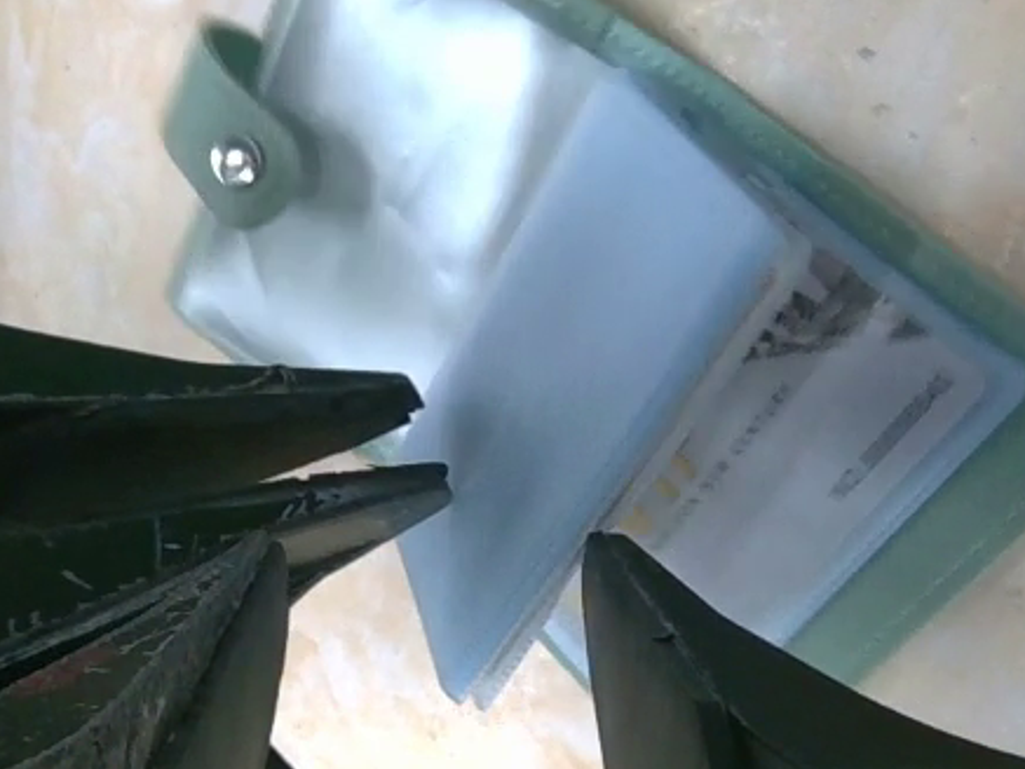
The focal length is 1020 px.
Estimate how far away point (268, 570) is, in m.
0.136
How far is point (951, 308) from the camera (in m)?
0.142
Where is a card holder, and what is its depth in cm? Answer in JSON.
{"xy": [730, 373], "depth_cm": 14.6}
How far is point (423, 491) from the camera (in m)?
0.167
